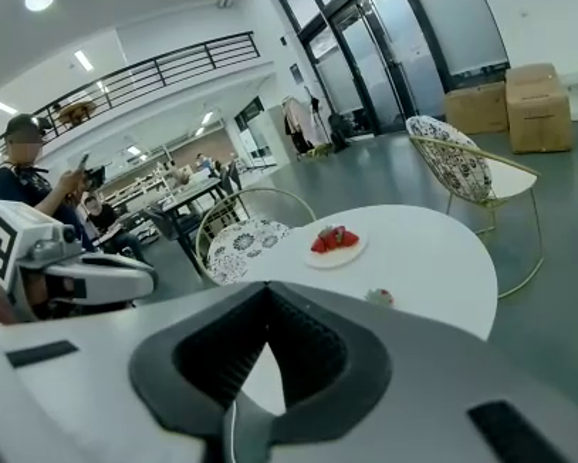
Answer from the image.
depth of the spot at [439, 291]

28cm.

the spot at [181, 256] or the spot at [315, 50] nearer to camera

The spot at [181, 256].

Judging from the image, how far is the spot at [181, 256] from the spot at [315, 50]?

481cm.

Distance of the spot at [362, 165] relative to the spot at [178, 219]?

264cm.

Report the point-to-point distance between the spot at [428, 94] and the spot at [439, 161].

323cm.

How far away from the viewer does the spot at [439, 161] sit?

66cm.

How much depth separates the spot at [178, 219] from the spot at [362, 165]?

97cm.

